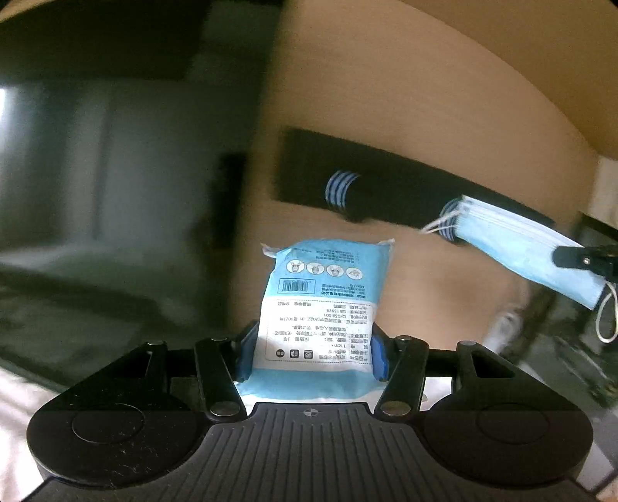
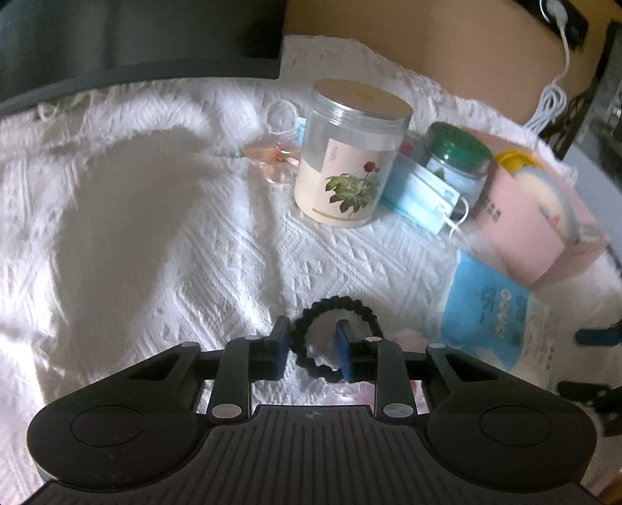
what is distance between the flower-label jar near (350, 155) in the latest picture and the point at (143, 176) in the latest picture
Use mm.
172
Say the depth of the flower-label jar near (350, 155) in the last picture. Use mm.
192
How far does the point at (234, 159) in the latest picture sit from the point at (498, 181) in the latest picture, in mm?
270
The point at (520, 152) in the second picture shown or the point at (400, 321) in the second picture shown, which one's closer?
point at (400, 321) in the second picture shown
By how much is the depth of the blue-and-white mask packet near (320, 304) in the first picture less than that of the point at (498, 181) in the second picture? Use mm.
127
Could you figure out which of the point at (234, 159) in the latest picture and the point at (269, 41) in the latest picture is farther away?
point at (234, 159) in the latest picture
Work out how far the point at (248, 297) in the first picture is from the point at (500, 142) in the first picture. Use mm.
413
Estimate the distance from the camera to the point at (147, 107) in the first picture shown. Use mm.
240
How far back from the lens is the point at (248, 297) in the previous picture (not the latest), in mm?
358
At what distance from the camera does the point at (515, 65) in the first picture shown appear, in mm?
291
